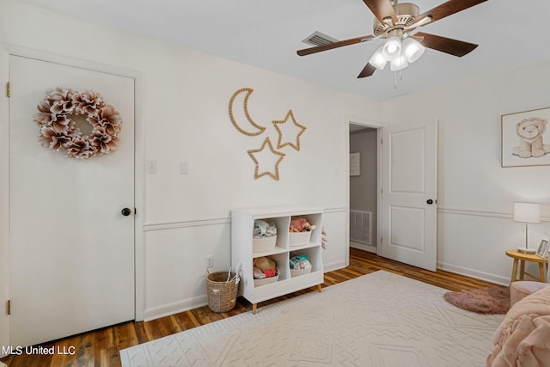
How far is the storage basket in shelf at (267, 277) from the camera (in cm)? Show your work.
Edges: (253, 277), (278, 277)
Real size ≈ 22.8 cm
Size in pixels = 278 − 253 = 25 px
Focal length ≈ 270 px
Distance from the camera = focal length × real size / size in pixels = 270 × 22.8 / 25 = 246.2 cm
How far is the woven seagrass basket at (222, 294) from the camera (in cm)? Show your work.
Edges: (222, 271), (222, 313)
Real size ≈ 36.4 cm
Size in pixels = 313 − 271 = 42 px
Distance from the camera = focal length × real size / size in pixels = 270 × 36.4 / 42 = 234.0 cm
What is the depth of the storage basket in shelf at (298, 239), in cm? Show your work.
Edges: (289, 239), (310, 238)
Real size ≈ 21.6 cm
Size in pixels = √((310 − 289)² + (239 − 238)²) = 21 px
Distance from the camera = focal length × real size / size in pixels = 270 × 21.6 / 21 = 277.7 cm
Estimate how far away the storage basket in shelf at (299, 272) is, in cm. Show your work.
Edges: (290, 273), (311, 270)
Real size ≈ 21.3 cm
Size in pixels = √((311 − 290)² + (273 − 270)²) = 21 px
Distance from the camera = focal length × real size / size in pixels = 270 × 21.3 / 21 = 273.9 cm
